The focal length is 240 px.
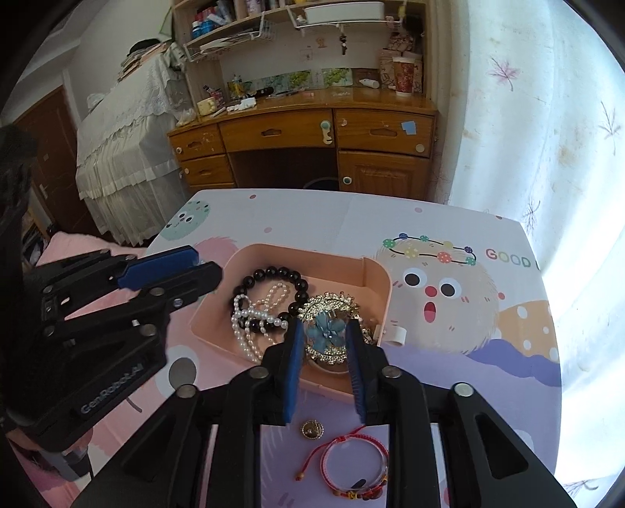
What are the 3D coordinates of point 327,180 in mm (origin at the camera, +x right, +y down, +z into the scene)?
(22, -470, 1224)

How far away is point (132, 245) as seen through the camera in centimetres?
138.4

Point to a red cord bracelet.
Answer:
[353, 465]

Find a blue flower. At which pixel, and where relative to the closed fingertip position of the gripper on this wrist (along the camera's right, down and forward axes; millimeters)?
(326, 332), offset (2, 22, 83)

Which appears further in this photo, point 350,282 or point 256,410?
point 350,282

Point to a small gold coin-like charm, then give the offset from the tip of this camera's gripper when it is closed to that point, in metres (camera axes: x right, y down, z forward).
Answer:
(311, 429), offset (-0.011, 0.105, 0.047)

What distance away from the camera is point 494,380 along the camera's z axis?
0.177 m

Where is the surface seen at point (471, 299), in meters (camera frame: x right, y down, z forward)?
(0.173, 0.037, 0.240)

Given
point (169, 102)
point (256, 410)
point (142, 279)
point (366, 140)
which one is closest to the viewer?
point (256, 410)

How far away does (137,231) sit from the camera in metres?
1.327

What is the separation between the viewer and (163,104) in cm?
82.5

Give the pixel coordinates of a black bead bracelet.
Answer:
(273,273)

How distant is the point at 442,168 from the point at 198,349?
2.376 ft

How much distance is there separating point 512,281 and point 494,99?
1.076 feet

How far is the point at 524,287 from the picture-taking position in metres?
0.237

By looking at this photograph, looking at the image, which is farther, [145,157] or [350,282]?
[145,157]

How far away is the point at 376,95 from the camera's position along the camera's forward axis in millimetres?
741

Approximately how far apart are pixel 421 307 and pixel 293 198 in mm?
277

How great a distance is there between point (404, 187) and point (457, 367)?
2.548 feet

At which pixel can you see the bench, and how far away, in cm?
(449, 363), 20.0 cm

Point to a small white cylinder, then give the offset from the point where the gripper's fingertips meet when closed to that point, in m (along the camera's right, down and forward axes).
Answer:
[398,335], offset (0.065, 0.023, 0.067)

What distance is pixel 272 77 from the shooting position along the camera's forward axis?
1028 mm

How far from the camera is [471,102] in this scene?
307mm
